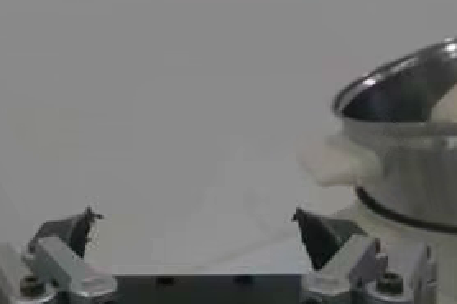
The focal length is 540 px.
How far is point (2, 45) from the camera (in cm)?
66.4
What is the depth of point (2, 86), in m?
0.67
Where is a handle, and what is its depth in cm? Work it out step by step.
Pixel: (341, 163)
Endpoints: (301, 161), (378, 157)
Span in pixels = √((378 - 301)² + (161 - 157)²) = 77 px
Actual span ≈ 5.8 cm
Distance = focal length × actual span / span in pixels = 540 × 5.8 / 77 = 40.7 cm
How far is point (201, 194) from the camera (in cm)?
69.6
